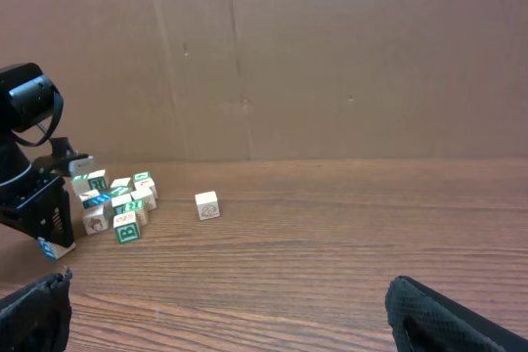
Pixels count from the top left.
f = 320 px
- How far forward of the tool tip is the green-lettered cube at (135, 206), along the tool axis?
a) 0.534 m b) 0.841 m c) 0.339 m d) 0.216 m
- c) 0.339 m
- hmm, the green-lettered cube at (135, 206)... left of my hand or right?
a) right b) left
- b) left
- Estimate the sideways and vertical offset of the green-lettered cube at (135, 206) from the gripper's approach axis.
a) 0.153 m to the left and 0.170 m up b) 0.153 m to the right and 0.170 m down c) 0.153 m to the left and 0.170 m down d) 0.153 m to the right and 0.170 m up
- c) 0.153 m to the left and 0.170 m down
